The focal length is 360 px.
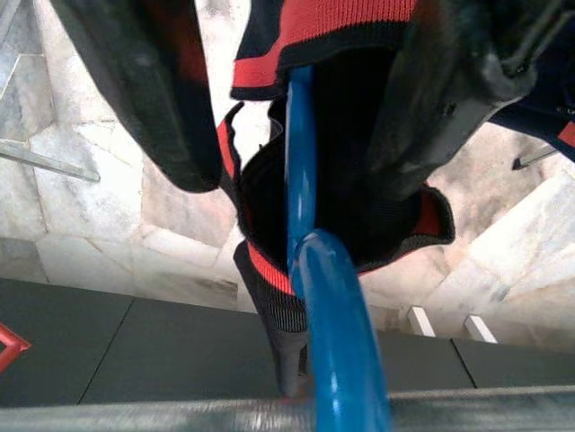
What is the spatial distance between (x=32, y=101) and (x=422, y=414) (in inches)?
40.42

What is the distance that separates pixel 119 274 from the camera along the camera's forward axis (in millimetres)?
1038

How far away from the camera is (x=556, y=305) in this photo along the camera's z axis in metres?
1.14

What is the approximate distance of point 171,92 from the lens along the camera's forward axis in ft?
0.21

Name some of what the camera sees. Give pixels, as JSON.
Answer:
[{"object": "blue hanger", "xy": [332, 305]}]

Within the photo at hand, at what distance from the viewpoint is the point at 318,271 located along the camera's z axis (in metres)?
0.07

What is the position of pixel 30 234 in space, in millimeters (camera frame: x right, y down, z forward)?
(-708, 38, 971)

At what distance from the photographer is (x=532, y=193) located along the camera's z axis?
3.094 ft

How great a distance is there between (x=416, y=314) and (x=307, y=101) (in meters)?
1.05

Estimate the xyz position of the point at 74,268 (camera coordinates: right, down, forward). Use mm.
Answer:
(-621, 138, 1023)

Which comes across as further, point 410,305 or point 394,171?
point 410,305

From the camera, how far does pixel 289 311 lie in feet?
0.36

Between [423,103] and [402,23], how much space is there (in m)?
0.02

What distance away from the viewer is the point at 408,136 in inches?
2.95

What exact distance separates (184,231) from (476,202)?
0.79m

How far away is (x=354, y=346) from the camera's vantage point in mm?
53

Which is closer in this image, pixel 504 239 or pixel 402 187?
pixel 402 187

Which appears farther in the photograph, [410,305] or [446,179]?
[410,305]
